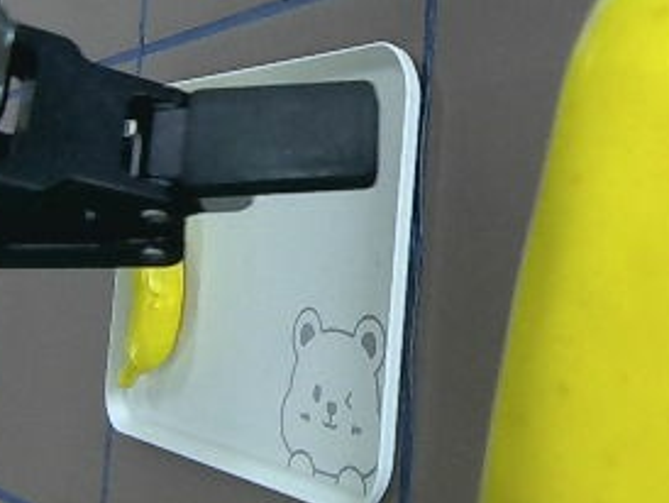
In this picture, how far from the camera is pixel x=665, y=106?
A. 0.040 m B. 0.127 m C. 0.071 m
B
In this picture, how far from the camera is pixel x=550, y=404?
A. 0.361 m B. 0.609 m C. 0.127 m D. 0.214 m
C
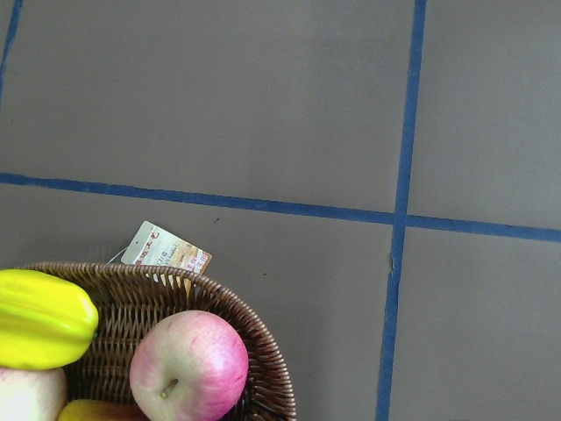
In this picture, how far from the camera is pixel x=317, y=183?
A. 0.248 m B. 0.357 m C. 0.172 m D. 0.119 m
B
In this picture, how far from the camera is pixel x=131, y=247?
A. 0.171 m B. 0.080 m C. 0.365 m
C
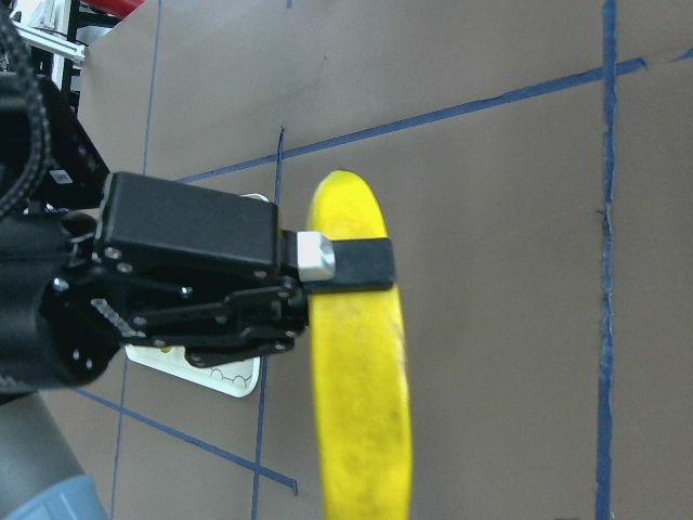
In this picture, how far from the camera is pixel x=427, y=308?
A. 0.223 m B. 0.476 m
B
In this picture, how far from the camera is pixel x=504, y=170?
A. 0.437 m B. 0.830 m
A
